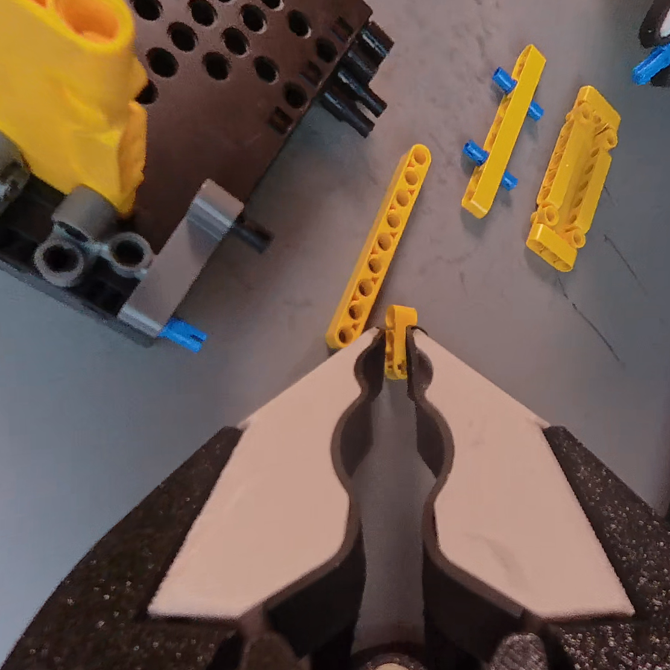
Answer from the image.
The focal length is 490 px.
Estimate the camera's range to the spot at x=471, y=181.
Looks like 176mm.
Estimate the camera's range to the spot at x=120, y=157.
Looks like 80mm.
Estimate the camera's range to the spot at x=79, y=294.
Looks like 106mm.
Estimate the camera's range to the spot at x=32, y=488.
Looks like 121mm.
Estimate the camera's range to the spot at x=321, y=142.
Looks like 157mm.
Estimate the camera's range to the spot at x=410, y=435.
Looks like 158mm.
